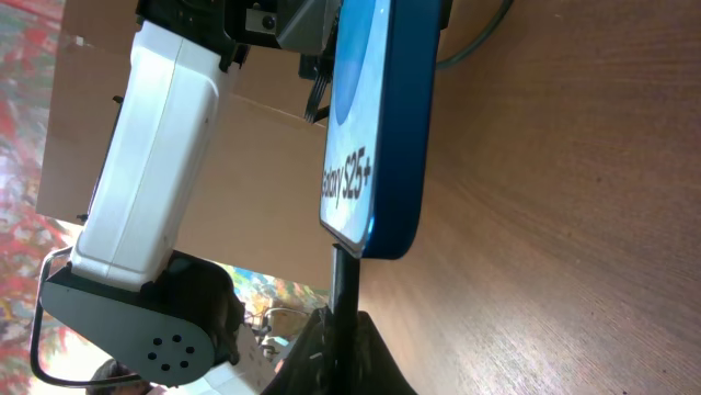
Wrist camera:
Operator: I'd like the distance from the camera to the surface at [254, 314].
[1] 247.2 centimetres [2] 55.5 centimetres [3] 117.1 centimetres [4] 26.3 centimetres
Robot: 1
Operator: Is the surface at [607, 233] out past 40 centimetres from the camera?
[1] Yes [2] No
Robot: 2
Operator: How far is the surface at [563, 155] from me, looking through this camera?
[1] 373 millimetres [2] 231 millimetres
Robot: 1
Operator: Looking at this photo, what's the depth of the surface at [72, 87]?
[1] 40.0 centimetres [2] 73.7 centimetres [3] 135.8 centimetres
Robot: 2
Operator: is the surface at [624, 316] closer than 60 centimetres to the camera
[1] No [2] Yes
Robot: 2
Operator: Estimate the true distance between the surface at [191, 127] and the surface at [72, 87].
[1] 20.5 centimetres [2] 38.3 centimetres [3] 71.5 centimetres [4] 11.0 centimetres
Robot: 3
